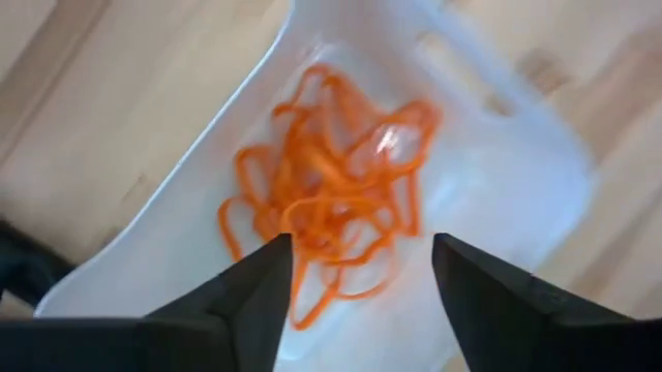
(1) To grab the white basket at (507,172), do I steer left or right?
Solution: Pretty sure it's right.
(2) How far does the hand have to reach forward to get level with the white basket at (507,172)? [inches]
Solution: About 4.2 in along the axis.
